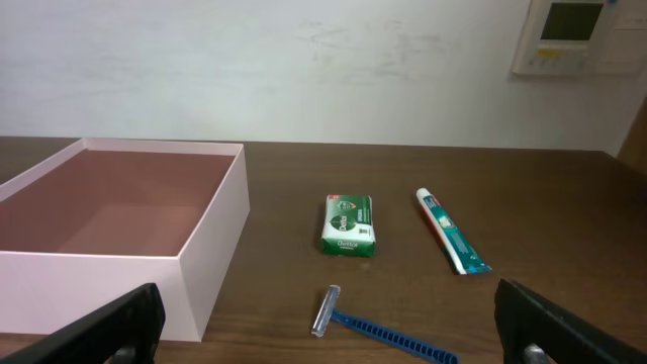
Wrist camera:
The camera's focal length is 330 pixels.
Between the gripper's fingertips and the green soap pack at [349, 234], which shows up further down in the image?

the gripper's fingertips

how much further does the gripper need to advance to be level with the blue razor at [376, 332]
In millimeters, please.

122 mm

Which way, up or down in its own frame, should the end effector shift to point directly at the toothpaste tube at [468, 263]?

down

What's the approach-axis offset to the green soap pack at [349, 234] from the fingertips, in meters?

0.221 m

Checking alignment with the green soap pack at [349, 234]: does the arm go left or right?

right

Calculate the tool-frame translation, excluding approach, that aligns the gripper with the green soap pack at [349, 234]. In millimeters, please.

right by 29 mm and down by 124 mm

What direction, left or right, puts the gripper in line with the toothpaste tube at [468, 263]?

right

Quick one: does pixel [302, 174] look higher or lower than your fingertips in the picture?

higher

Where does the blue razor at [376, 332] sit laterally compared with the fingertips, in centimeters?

right by 4.5 cm

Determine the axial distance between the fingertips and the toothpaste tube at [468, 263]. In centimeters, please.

20.0 cm

